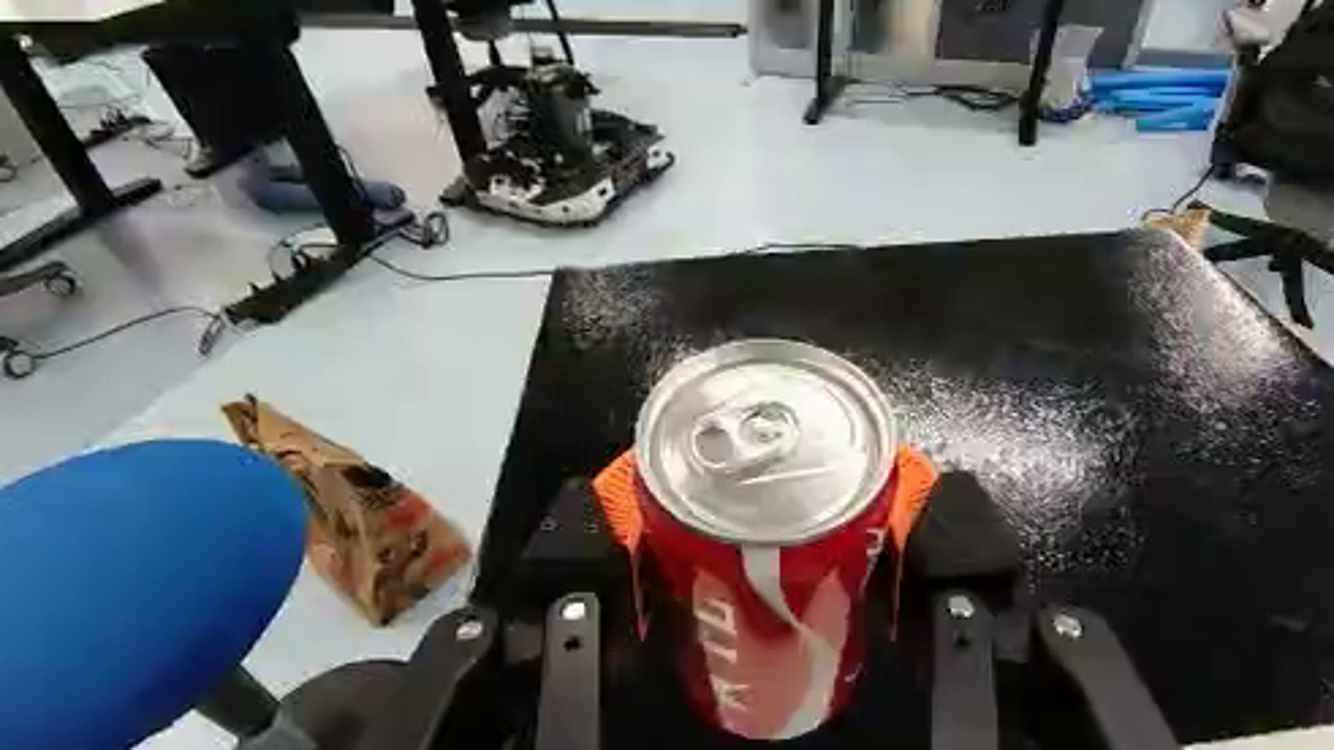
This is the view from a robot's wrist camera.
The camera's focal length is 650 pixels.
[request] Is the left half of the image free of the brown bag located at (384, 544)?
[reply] No.
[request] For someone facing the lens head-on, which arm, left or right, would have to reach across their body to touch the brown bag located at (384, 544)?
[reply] Left.
